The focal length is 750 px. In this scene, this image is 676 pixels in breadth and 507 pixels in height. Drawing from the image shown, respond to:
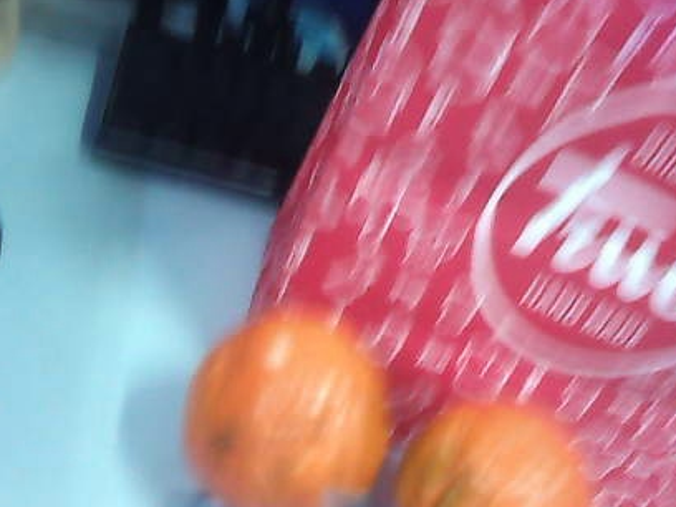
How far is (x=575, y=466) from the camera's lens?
290mm

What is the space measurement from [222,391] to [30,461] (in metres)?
0.074

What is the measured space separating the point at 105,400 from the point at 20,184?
0.432 ft

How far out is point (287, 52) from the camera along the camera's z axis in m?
0.512

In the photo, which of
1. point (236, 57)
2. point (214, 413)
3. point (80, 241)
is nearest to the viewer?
point (214, 413)

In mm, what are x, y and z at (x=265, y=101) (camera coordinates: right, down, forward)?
(-45, -94, 462)

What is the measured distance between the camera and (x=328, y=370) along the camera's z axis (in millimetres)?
275

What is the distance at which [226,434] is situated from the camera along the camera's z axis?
26.5 centimetres

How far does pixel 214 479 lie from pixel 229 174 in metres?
0.200

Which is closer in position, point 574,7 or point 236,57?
point 574,7

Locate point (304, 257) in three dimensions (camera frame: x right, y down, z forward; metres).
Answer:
(-0.014, 0.002, 0.317)

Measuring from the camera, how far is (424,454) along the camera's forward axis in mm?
299

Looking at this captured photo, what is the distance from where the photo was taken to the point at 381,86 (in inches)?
11.31

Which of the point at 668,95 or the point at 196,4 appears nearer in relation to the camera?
the point at 668,95

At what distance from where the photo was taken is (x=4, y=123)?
1.320ft

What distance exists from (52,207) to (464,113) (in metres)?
0.209

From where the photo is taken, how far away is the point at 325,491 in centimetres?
26.7

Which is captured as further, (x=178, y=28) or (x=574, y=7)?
(x=178, y=28)

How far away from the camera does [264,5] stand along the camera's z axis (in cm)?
53.6

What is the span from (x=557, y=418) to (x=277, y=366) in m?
0.152

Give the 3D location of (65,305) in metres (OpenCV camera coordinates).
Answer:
(-0.118, 0.022, 0.331)

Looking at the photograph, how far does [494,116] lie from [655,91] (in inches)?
2.43

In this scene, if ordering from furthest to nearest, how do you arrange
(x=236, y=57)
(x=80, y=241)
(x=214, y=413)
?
(x=236, y=57), (x=80, y=241), (x=214, y=413)
